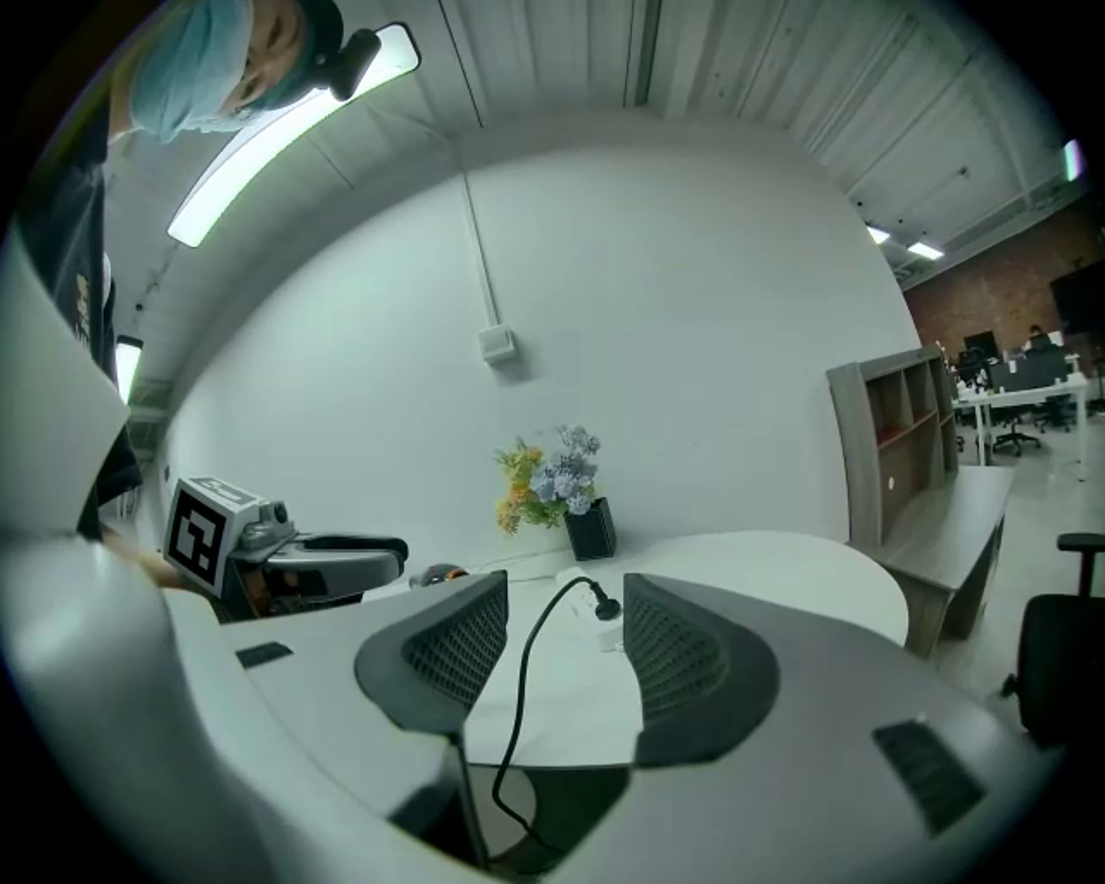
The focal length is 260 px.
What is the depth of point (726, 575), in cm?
35.7
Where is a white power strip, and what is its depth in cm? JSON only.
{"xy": [605, 631], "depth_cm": 28.6}
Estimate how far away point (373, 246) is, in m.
0.769
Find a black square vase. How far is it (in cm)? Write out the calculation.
Pixel: (593, 536)
Edges: (568, 536), (613, 525)
Apparent size = sqrt((613 - 568)**2 + (536 - 525)**2) = 46 px
Physical size ~ 10.7 cm
Distance = focal length * physical size / apparent size = 260 * 10.7 / 46 = 60.5 cm
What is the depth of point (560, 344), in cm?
71.0
